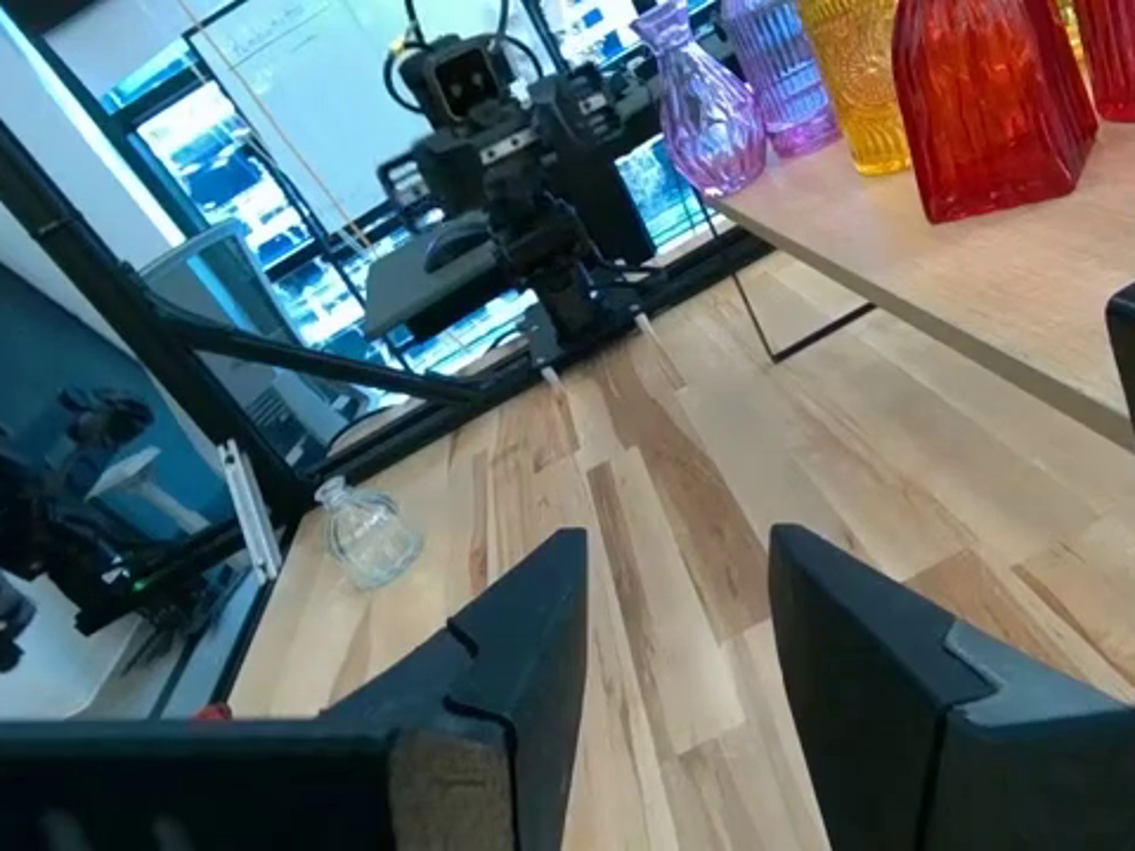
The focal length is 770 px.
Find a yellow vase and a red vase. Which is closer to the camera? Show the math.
Yellow vase: at (880, 154), depth ~ 36.2 cm
Red vase: at (1001, 121), depth ~ 26.3 cm
Comparison: 26.3 < 36.2
Closer to the camera: red vase
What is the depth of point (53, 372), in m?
2.80
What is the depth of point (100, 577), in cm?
84.3
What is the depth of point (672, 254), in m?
0.87
